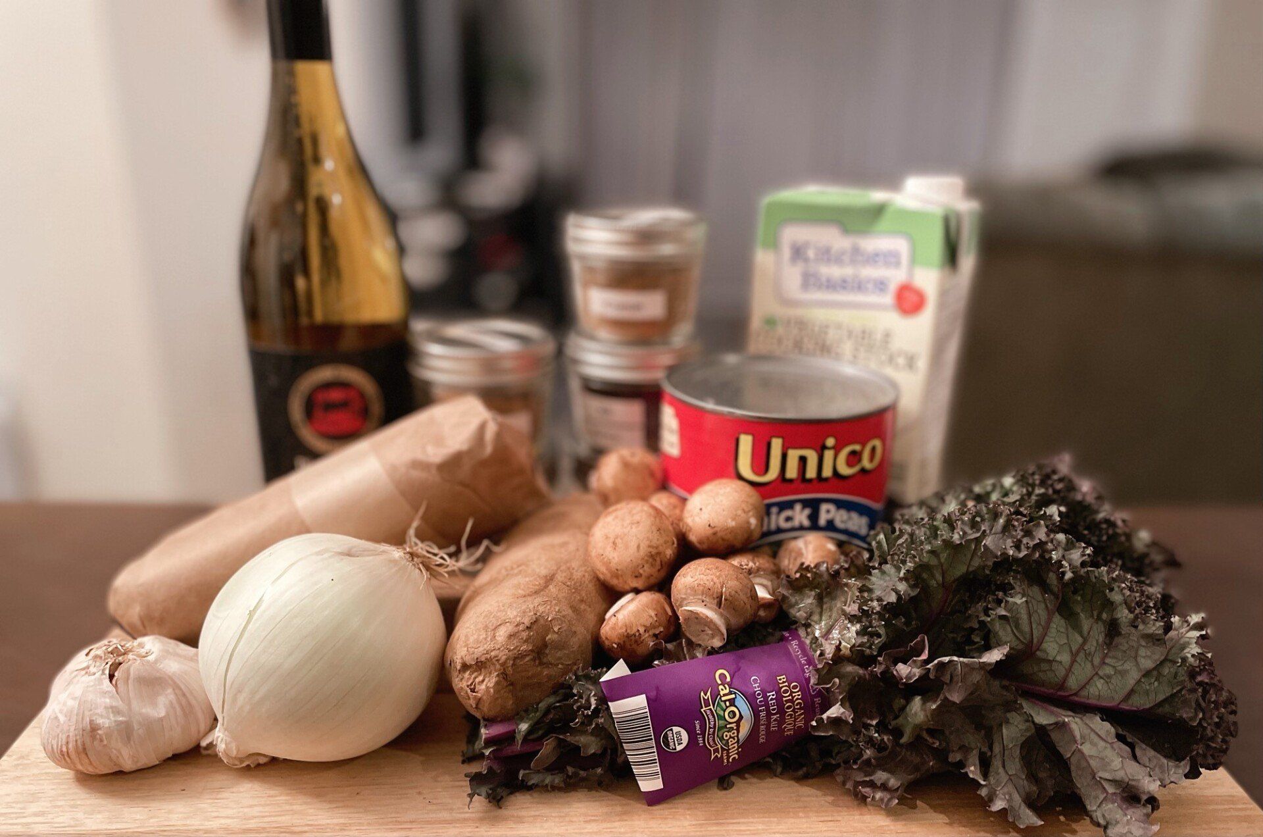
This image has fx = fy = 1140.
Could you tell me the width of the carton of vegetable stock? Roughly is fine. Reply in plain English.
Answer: The carton of vegetable stock has a width of 110 millimetres.
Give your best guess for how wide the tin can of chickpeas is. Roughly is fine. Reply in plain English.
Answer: To grasp the tin can of chickpeas, the gripper must open about 92 millimetres.
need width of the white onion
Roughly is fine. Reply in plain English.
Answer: A grasp on the white onion requires a jaw opening of about 86 millimetres.
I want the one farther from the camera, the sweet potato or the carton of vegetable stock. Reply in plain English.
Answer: Of the sweet potato and the carton of vegetable stock, the camera is farther from the carton of vegetable stock.
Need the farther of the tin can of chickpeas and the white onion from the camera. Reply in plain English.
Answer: In this photo, of the tin can of chickpeas and the white onion, the more distant one is the tin can of chickpeas.
